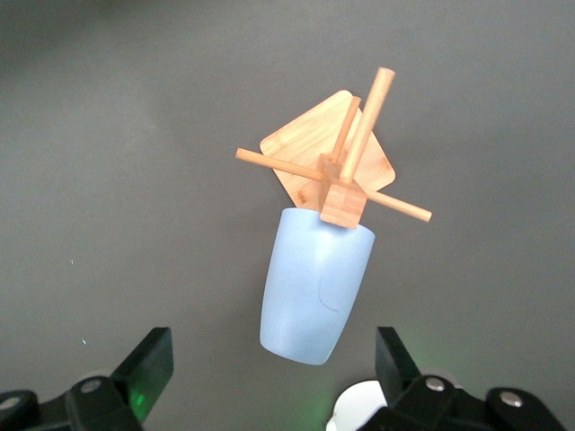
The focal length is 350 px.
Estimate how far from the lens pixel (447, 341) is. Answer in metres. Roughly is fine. 0.62 m
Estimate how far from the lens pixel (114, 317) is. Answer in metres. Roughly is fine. 0.64 m
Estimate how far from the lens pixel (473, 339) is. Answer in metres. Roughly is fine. 0.62 m
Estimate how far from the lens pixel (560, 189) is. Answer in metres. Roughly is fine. 0.55 m
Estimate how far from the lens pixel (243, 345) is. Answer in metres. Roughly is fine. 0.64 m
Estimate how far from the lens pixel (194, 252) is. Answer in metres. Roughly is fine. 0.60 m
